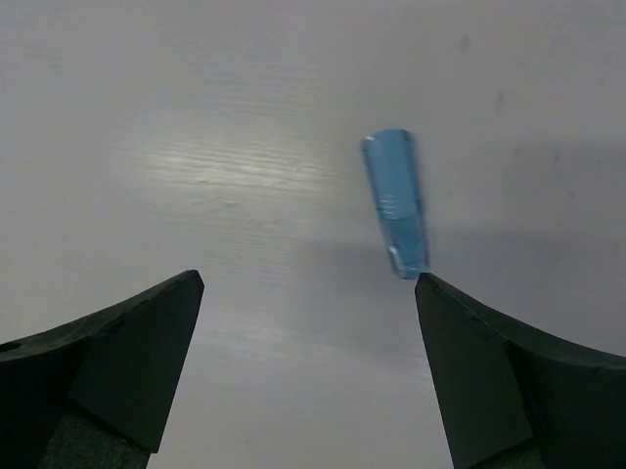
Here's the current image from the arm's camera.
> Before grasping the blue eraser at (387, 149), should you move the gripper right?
yes
